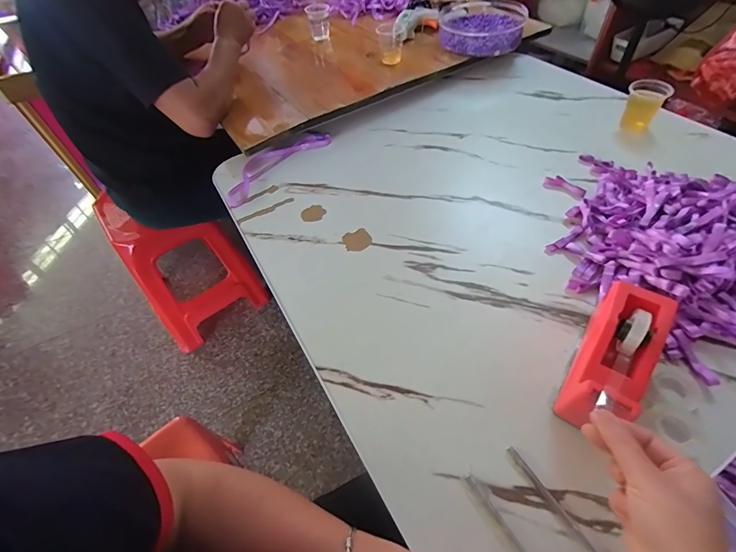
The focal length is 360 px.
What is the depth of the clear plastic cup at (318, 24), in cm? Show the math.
Edge pixels: (317, 3), (317, 41)
True span ≈ 10.0 cm
Span in the image = 41 − 3 = 38 px
Distance = focal length × true span / span in the image = 360 × 10.0 / 38 = 94.7 cm
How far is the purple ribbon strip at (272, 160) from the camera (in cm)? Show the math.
Edge pixels: (227, 203), (327, 133)
True span ≈ 23.2 cm
Span in the image = √((327 − 227)² + (203 − 133)²) = 122 px
Distance = focal length × true span / span in the image = 360 × 23.2 / 122 = 68.5 cm
